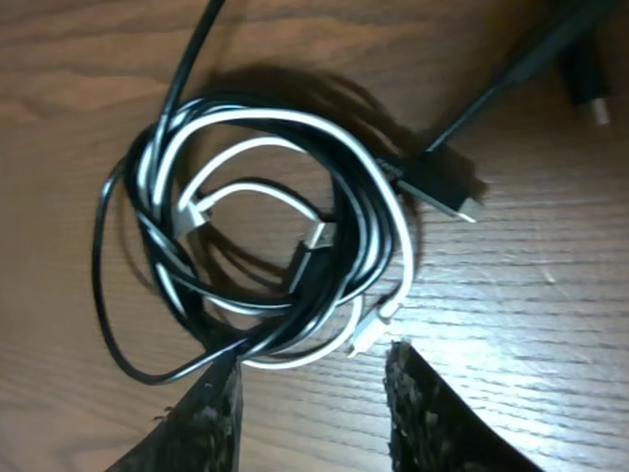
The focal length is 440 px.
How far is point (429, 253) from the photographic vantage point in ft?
0.506

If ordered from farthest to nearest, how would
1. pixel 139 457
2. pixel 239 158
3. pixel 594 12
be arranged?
pixel 239 158, pixel 594 12, pixel 139 457

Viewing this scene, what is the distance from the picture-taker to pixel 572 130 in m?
0.127

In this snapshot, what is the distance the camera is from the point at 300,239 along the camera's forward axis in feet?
0.572

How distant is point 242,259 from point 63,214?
0.115m

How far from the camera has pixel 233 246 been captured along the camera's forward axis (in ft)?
0.623

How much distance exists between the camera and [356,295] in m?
0.159

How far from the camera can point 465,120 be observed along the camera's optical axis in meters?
0.138

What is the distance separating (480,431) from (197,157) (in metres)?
0.156

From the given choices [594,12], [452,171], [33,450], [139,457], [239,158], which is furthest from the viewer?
[33,450]

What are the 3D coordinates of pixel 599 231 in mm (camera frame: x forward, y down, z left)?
(130, -1, -84)

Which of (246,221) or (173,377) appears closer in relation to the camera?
(246,221)

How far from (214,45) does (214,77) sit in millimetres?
12

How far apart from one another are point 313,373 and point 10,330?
22.4 centimetres

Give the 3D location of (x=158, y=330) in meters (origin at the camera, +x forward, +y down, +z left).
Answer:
(0.224, 0.048, 0.079)

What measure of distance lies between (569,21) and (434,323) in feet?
0.333

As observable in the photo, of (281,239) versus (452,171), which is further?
(281,239)

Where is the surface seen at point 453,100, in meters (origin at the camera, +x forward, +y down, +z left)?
(0.139, -0.042, -0.043)

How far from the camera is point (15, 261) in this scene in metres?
0.265

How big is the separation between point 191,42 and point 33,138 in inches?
4.76

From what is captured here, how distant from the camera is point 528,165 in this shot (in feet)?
0.440

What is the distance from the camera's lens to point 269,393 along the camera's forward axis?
7.96 inches

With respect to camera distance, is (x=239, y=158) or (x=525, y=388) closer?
(x=525, y=388)
